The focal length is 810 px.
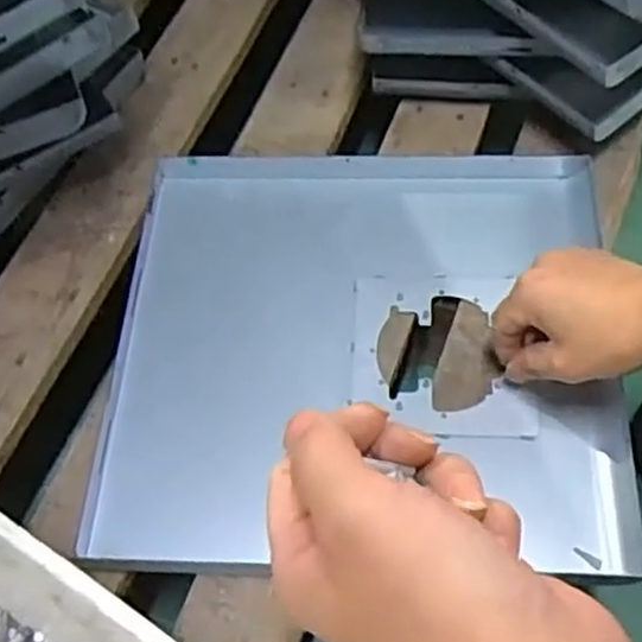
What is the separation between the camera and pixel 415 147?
0.67 meters

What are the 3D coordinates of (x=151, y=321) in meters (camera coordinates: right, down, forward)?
(-0.124, 0.000, 0.596)

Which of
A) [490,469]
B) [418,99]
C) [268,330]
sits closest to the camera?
[490,469]

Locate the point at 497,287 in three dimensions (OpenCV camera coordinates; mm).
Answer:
(130, -24, 591)

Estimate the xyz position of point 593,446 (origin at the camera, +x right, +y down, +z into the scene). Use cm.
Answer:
(18.0, 8.3, 52.5)

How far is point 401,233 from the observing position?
63.5 centimetres

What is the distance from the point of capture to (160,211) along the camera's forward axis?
636 mm

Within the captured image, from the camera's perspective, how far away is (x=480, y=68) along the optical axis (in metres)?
0.65

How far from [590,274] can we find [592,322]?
3.2 centimetres

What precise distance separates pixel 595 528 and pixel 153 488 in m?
0.28

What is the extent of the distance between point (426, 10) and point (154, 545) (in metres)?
0.44

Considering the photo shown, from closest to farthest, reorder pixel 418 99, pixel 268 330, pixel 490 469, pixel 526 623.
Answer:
pixel 526 623, pixel 490 469, pixel 268 330, pixel 418 99

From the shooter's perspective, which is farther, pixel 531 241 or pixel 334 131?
pixel 334 131

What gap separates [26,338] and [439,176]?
33.6cm

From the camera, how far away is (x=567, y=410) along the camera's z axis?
538 millimetres

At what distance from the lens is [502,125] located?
0.69 m

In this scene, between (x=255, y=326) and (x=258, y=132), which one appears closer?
(x=255, y=326)

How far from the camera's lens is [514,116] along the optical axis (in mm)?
678

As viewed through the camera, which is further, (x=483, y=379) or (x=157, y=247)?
(x=157, y=247)

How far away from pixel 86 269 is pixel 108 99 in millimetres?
138

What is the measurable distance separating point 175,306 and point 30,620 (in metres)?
0.23

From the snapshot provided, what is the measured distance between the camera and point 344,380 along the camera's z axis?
1.860 feet

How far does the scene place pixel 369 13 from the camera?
2.099ft
